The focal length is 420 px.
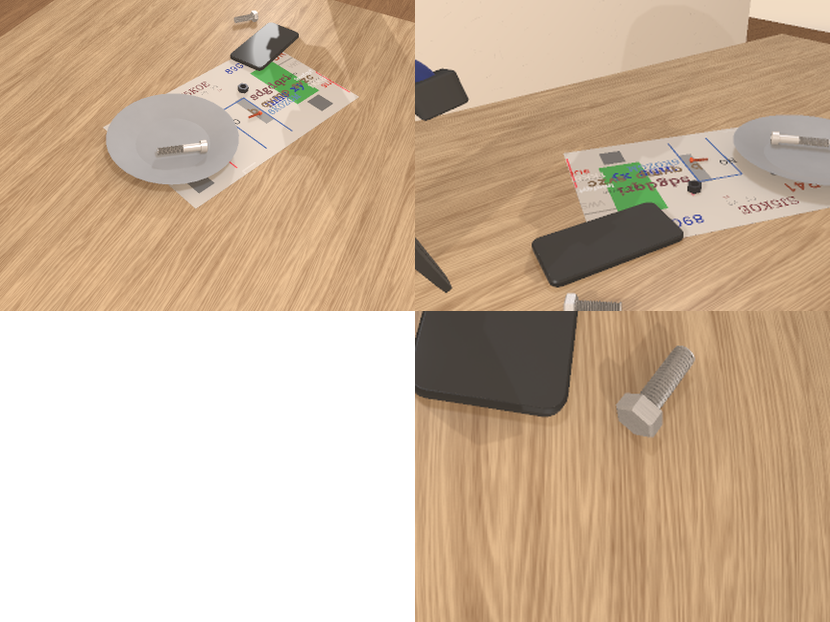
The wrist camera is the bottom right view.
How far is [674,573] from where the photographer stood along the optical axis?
0.19 m

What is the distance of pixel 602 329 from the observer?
7.58 inches

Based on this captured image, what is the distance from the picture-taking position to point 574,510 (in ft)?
0.57

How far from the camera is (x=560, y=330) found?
176 millimetres

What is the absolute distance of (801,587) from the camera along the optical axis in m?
0.21

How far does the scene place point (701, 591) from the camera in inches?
7.45

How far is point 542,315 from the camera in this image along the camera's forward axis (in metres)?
0.17

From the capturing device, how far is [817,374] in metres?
0.24

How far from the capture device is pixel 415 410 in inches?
6.17
